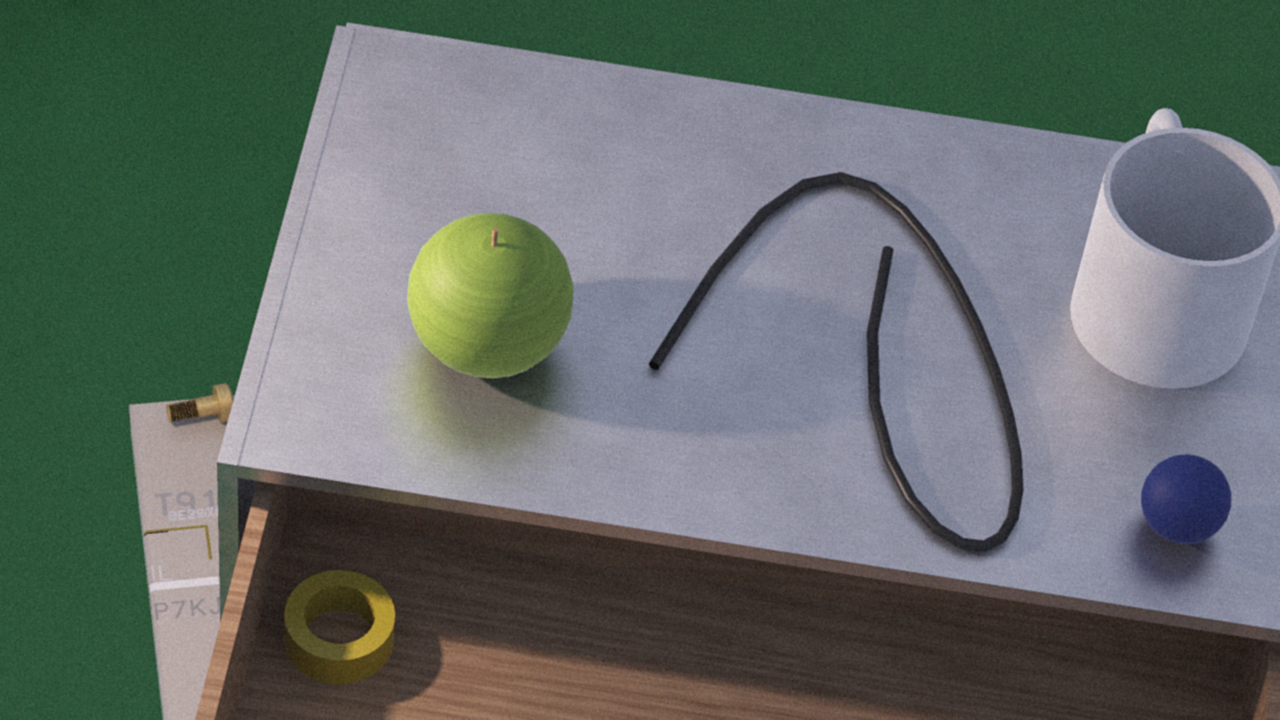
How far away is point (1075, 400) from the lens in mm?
1633

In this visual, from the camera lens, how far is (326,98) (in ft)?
5.632

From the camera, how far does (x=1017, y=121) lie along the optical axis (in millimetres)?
3417

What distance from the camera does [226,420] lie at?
2.127m

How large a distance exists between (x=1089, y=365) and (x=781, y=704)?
21.3cm

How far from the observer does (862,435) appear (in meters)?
1.610

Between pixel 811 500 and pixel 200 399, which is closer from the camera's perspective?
pixel 811 500

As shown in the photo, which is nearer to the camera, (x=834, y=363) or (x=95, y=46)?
(x=834, y=363)

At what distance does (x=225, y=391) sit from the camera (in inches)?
83.56

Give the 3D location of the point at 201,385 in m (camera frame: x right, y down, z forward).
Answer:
(-0.386, 0.022, 3.132)

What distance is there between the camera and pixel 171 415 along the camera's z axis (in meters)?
2.120

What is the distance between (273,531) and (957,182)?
37.2cm

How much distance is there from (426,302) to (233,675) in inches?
7.26

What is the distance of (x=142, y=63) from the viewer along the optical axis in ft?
11.073

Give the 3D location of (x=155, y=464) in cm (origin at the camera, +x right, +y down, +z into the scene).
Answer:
(-28.8, 6.2, 211.2)

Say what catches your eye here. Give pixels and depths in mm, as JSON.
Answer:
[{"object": "ball", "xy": [1186, 499], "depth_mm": 1556}]

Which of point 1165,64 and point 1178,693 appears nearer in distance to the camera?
point 1178,693

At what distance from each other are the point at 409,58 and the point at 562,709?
343 millimetres
